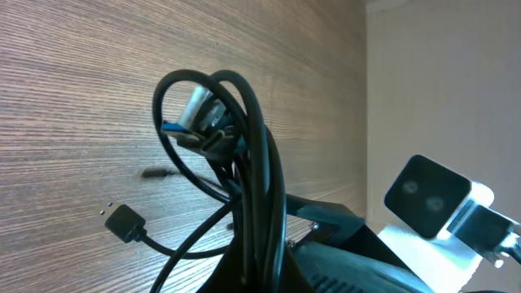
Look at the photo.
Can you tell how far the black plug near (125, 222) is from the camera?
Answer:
24.2 cm
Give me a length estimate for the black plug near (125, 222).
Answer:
4.8 cm
